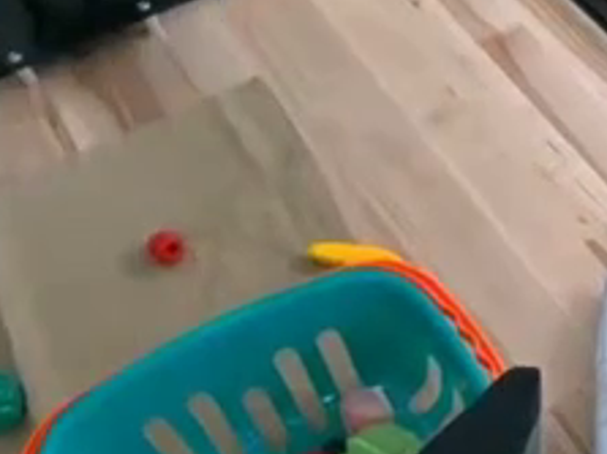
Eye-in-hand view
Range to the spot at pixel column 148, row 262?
Approx. 67.1 centimetres
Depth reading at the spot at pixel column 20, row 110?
Approx. 79.7 centimetres
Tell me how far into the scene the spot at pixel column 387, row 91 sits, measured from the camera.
Approx. 72.9 centimetres
